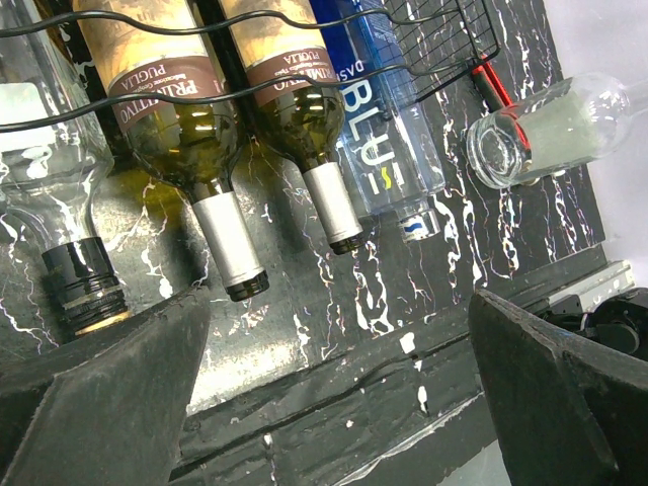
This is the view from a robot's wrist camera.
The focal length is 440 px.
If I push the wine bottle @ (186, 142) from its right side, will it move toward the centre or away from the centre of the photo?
away from the centre
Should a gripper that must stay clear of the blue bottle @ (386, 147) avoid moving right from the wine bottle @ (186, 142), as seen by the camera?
yes
